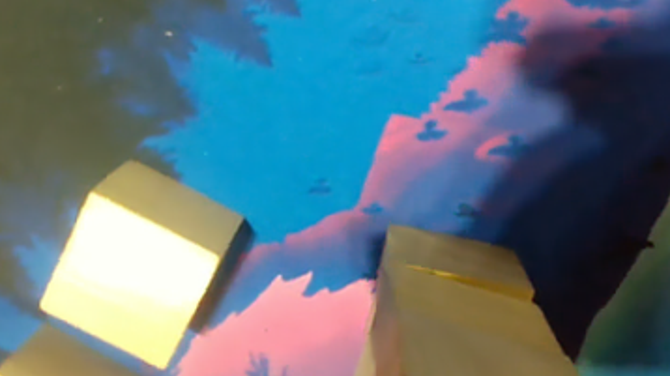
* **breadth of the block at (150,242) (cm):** 6.0
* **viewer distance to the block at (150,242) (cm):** 34.6
